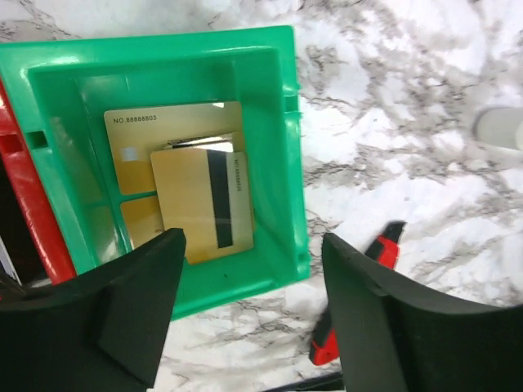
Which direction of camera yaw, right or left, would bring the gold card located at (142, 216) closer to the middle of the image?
Left

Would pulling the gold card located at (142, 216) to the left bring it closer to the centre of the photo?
No

